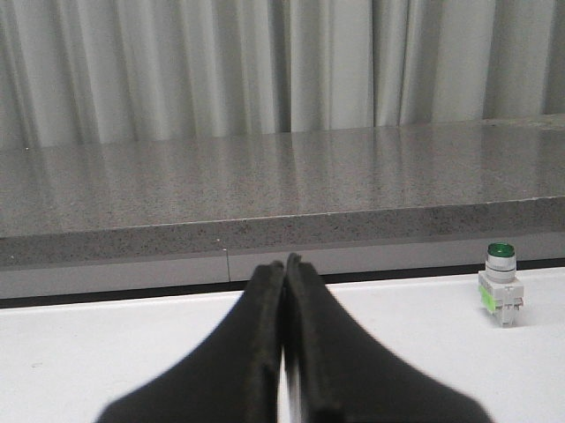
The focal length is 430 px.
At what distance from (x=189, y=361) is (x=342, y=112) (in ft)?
3.61

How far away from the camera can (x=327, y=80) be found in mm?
1121

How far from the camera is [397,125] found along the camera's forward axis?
1128 mm

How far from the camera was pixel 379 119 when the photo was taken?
114.4cm

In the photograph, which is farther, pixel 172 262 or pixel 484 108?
pixel 484 108

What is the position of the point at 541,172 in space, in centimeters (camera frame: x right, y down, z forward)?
(36.4, -2.8, 61.6)

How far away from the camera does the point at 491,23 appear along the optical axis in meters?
1.09

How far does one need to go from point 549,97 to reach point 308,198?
0.94 m

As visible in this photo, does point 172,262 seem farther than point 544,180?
No

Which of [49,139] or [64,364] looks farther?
[49,139]

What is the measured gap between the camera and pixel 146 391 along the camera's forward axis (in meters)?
0.06

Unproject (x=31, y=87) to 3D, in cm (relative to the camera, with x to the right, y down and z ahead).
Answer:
(-62.6, -26.0, 108.6)

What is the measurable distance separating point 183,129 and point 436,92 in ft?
2.26

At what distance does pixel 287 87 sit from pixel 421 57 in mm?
350

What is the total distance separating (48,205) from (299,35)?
70.8 centimetres

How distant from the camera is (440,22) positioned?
111.2cm

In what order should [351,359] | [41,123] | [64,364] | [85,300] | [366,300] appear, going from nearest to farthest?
[351,359] < [64,364] < [366,300] < [85,300] < [41,123]

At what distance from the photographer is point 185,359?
0.237 ft

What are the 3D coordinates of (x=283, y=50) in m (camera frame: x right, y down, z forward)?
(0.002, -0.360, 1.104)

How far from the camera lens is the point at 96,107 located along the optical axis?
1.10 m

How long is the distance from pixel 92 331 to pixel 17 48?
2.948 feet

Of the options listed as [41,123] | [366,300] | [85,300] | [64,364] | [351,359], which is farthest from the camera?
[41,123]

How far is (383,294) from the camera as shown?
1.698ft
